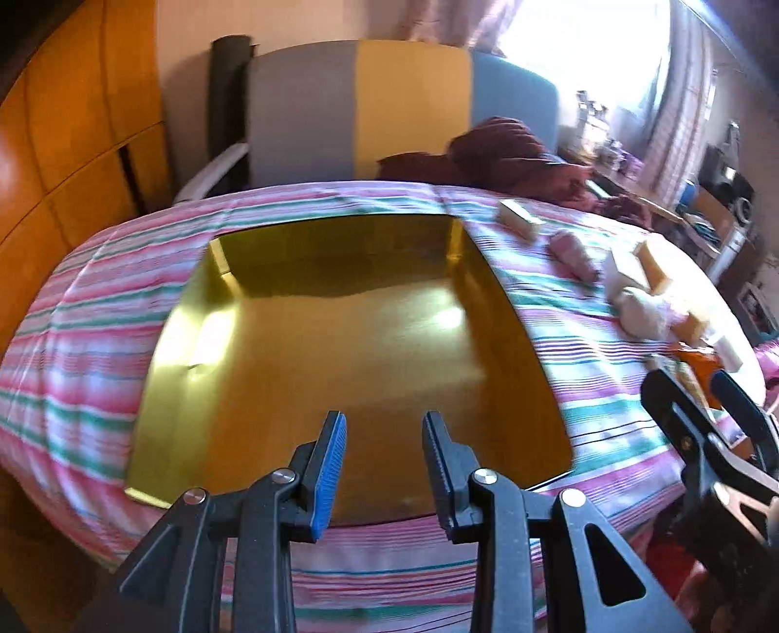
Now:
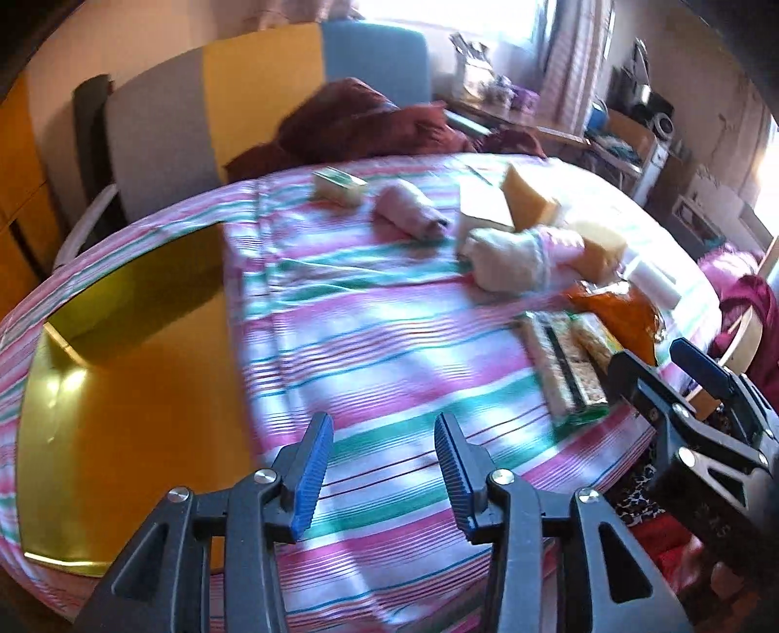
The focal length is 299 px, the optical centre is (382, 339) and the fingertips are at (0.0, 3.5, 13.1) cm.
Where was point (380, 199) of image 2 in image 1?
[555, 241]
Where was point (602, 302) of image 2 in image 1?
[694, 358]
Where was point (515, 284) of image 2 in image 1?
[647, 332]
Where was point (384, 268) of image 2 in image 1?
[566, 297]
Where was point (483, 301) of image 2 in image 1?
[626, 339]
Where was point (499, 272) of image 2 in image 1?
[640, 322]
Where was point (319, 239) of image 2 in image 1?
[515, 259]
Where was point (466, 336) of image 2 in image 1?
[621, 360]
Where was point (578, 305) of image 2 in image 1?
[678, 356]
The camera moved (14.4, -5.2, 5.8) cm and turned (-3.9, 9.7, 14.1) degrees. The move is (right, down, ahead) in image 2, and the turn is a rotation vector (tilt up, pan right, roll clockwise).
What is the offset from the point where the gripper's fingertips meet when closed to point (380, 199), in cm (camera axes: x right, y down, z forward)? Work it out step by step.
In image 1: (555, 241)
Lens distortion: too large to triangulate
Estimated depth ~ 30.8 cm
Right of the camera ~ -0.2 cm
Down from the camera ~ -15.6 cm
From the fingertips = (right, down, depth) - fingertips = (-0.2, -15.6, 30.8) - (0.0, 3.5, 13.1) = (-0.2, -19.1, 17.7) cm
Would the fingertips close on that exact spot? no
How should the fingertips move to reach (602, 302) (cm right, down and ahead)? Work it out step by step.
In image 1: (694, 358)
Lens distortion: too large to triangulate
Estimated depth ~ 22.2 cm
Right of the camera ~ 20.6 cm
Down from the camera ~ -3.5 cm
From the fingertips = (right, down, depth) - fingertips = (20.6, -3.5, 22.2) - (0.0, 3.5, 13.1) = (20.6, -7.0, 9.1) cm
Would the fingertips close on that exact spot? no
